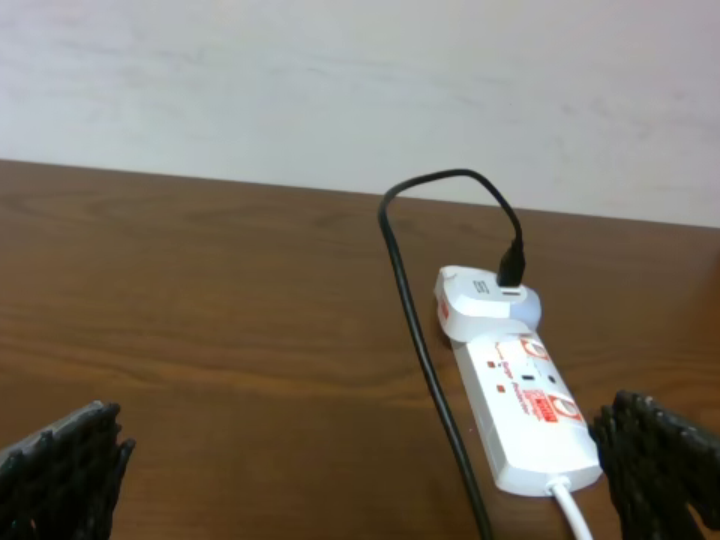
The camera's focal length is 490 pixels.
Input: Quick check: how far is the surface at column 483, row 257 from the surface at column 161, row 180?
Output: about 38.5 centimetres
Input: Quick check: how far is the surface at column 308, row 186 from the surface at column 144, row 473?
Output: about 41.7 centimetres
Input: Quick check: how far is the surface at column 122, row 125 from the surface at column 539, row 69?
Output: about 48.2 centimetres
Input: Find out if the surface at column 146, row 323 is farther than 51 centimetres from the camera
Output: no
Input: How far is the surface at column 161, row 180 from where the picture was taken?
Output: about 57.8 centimetres
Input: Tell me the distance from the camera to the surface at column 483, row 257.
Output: about 49.5 centimetres
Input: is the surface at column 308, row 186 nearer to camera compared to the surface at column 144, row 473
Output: no
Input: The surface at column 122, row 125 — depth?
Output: about 55.6 centimetres
